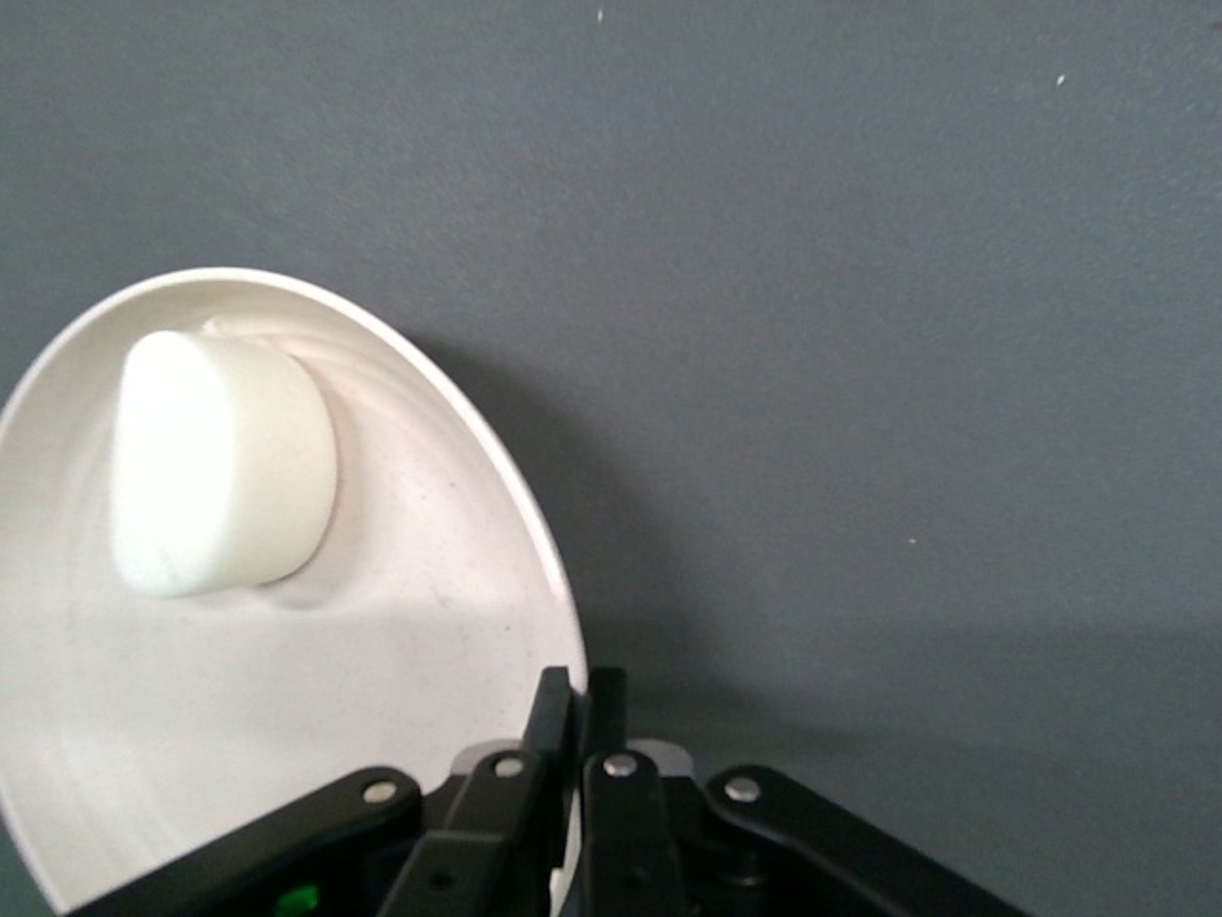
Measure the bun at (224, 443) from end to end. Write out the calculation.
True size ≈ 5.4 cm
Edges: (224, 339), (224, 589)
Size in the image = 589 - 339 = 250 px
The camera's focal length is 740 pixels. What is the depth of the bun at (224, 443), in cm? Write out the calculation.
Distance from the camera = focal length · true size / size in the image = 740 · 5.4 / 250 = 16.0 cm
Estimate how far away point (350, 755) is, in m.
0.19
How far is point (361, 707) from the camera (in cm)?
18.6
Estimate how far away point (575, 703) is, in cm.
14.9
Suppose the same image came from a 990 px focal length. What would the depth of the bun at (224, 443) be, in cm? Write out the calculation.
Distance from the camera = focal length · true size / size in the image = 990 · 5.4 / 250 = 21.4 cm
